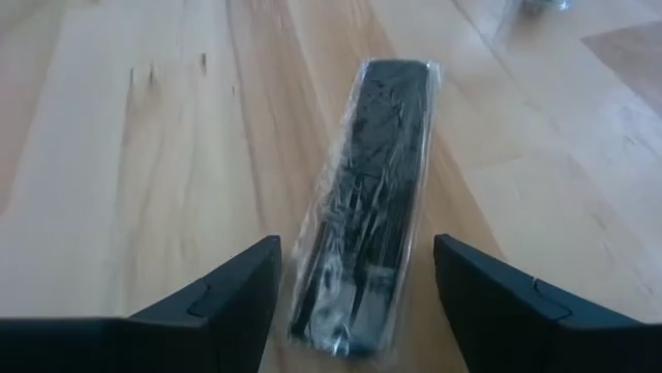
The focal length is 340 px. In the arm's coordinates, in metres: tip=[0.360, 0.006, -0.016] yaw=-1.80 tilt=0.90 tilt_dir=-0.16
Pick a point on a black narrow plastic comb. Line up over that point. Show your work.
Black narrow plastic comb: at (361, 197)
Spot straight below the gripper: (364, 248)
Error right in the image ≈ 0.000 m
Error up in the image ≈ 0.017 m
Image right, in the arm's axes = (cos(yaw), sin(yaw)) = (cos(-1.80), sin(-1.80)) = (-0.227, -0.974)
Image up, in the arm's axes = (-sin(yaw), cos(yaw)) = (0.974, -0.227)
Move = error right · image right + error up · image up = 0.000 · (-0.227, -0.974) + 0.017 · (0.974, -0.227) = (0.017, -0.004) m
Target = tip + move = (0.360, 0.006) + (0.017, -0.004) = (0.377, 0.002) m
Distance to move = √(0.017² + (-0.004)²) = 0.017 m
Lined up before moving (within 0.02 m)? 0.017 < 0.02, so yes
